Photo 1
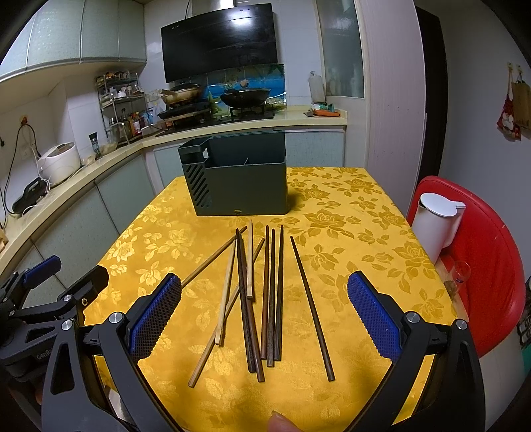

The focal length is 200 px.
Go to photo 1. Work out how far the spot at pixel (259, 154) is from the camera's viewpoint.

398mm

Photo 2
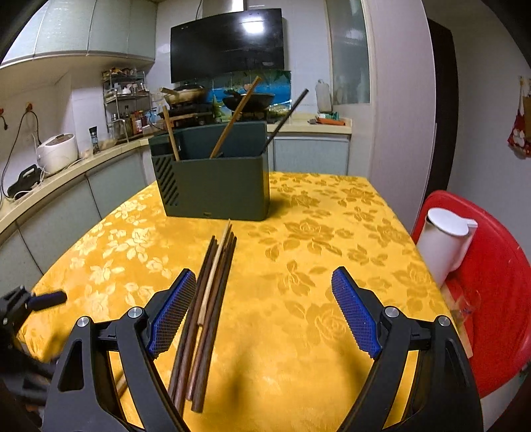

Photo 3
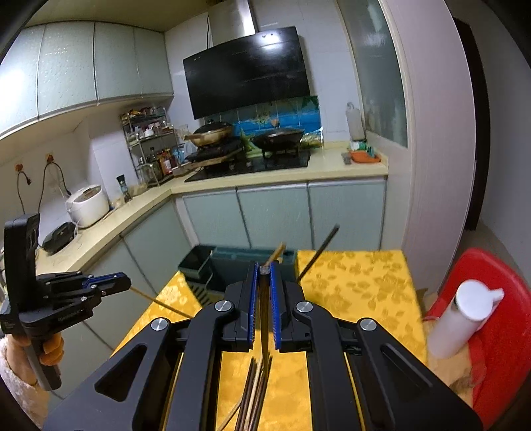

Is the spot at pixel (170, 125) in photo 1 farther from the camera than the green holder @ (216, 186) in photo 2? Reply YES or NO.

YES

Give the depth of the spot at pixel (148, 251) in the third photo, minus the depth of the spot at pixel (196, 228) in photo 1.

553mm

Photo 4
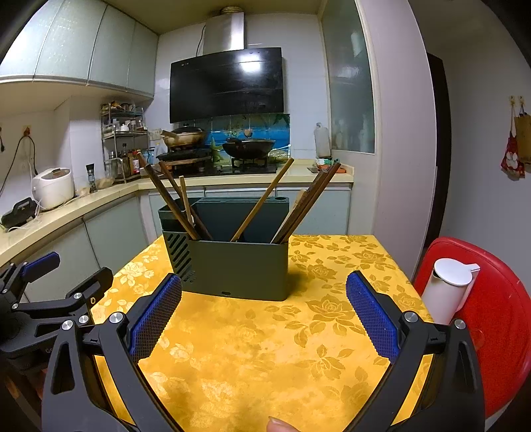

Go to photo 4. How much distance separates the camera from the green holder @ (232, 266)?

316mm

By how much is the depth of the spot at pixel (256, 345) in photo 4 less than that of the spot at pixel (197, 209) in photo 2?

121mm

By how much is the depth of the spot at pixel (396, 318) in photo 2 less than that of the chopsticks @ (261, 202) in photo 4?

205mm

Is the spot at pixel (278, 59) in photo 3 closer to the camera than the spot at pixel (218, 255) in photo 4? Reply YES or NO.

NO

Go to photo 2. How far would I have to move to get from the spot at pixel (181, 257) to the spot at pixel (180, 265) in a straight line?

18mm

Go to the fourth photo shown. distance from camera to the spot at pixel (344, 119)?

1021mm

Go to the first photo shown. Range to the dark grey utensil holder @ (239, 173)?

380mm

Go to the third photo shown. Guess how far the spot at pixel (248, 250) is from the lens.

353mm

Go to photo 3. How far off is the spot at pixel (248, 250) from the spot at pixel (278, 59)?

1241mm

